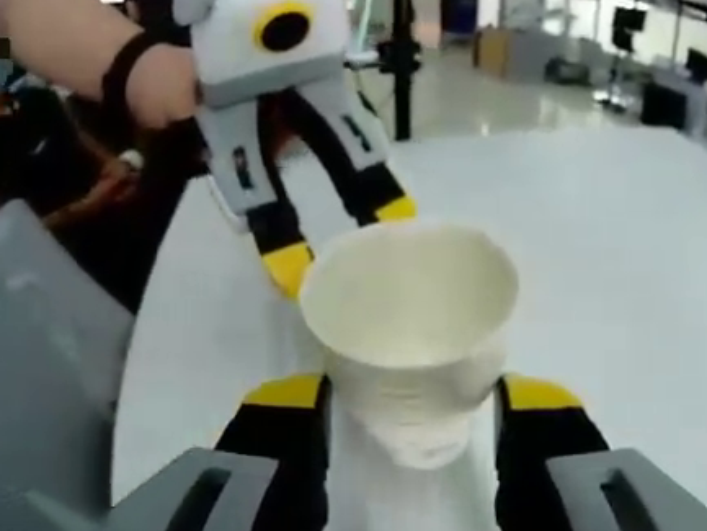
Estimate depth: point (x=632, y=213). Use a full sentence. Point (x=632, y=213) lies at roughly 35.0 centimeters from the camera.
Which is the more faraway one, point (x=699, y=164) or point (x=484, y=92)? Use a full sentence. Ranking point (x=699, y=164) and point (x=484, y=92) by depth, the farther comes out as point (x=484, y=92).
In this picture, how far from the camera is point (x=668, y=379)? Use a full sentence. The estimated depth of point (x=668, y=379) from the camera is 17.9 centimeters.
which is deeper point (x=389, y=479) or point (x=665, y=164)
Use a full sentence. Between point (x=389, y=479) and point (x=665, y=164), the one lying at greater depth is point (x=665, y=164).
Find the real distance, not the image one, between point (x=668, y=379) and point (x=665, y=164). Use a full sentence. Measured in 3D, the distance from point (x=668, y=379) to point (x=665, y=164) is 54.9 centimeters.
10 centimeters — is point (x=157, y=441) closer than that to the camera? (Y/N) N.
Give the 3D distance separating point (x=699, y=164) and point (x=157, y=441). Use a full sentence. In the real scene, point (x=699, y=164) and point (x=157, y=441) are separated by 102.0 centimeters, point to point.
